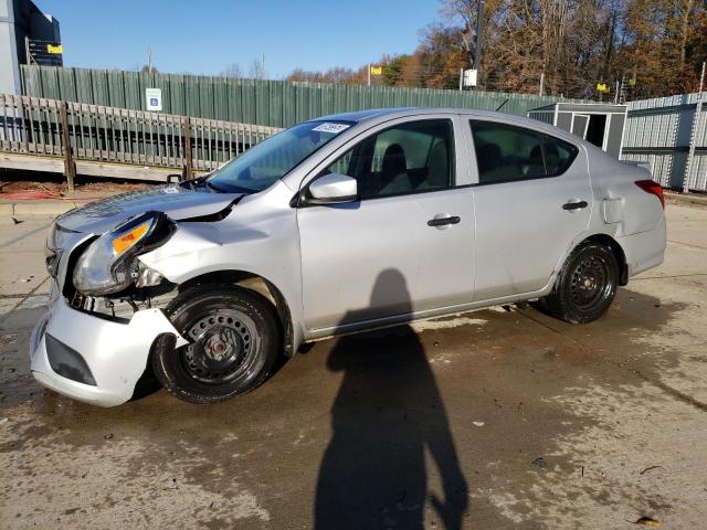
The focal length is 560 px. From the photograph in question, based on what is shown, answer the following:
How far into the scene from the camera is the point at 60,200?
34.1ft

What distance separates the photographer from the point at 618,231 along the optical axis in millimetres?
4566

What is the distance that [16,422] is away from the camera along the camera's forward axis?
3.19 metres

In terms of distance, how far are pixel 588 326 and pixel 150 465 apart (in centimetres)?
363

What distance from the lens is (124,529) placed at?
2.34 meters

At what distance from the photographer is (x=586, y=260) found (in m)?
4.51

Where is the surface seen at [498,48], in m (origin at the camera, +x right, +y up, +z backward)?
(10.59, 15.82, -40.72)

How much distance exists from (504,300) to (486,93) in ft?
52.2

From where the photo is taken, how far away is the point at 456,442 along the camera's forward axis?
118 inches

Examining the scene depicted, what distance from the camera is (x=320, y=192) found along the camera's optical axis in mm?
3271

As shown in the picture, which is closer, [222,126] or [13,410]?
[13,410]

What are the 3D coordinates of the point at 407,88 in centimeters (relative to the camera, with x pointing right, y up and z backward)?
(165, 544, -1725)

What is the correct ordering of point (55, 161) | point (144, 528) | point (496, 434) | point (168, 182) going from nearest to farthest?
1. point (144, 528)
2. point (496, 434)
3. point (168, 182)
4. point (55, 161)

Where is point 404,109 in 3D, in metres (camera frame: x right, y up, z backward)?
(0.37, 1.11, -3.98)

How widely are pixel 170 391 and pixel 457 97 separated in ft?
54.8

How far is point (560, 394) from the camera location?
355 centimetres

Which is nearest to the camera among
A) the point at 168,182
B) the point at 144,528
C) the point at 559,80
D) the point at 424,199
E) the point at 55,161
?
the point at 144,528

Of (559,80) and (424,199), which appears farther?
(559,80)

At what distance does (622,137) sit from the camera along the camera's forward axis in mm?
17688

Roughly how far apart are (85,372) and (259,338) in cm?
95

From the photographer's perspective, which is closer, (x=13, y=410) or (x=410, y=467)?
(x=410, y=467)

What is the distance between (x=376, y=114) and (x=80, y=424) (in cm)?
270

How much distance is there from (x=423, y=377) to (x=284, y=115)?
42.8ft
